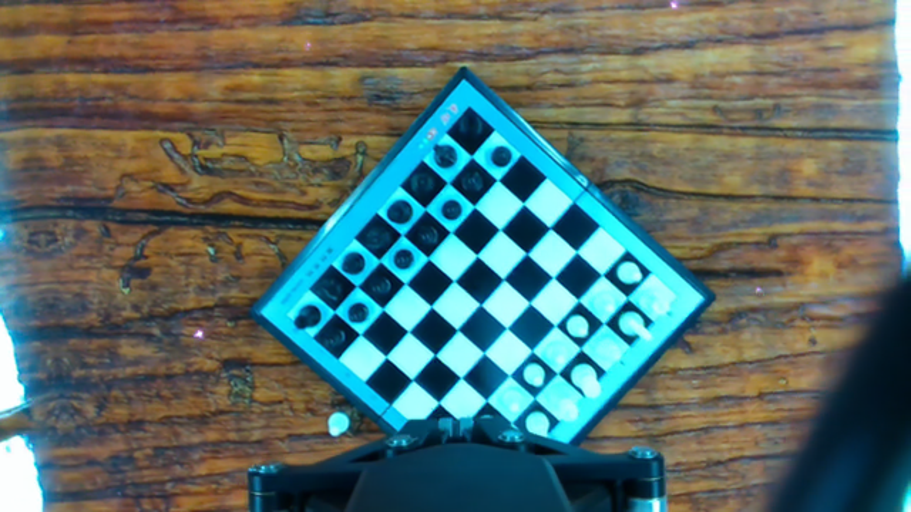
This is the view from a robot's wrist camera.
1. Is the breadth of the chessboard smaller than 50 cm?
yep
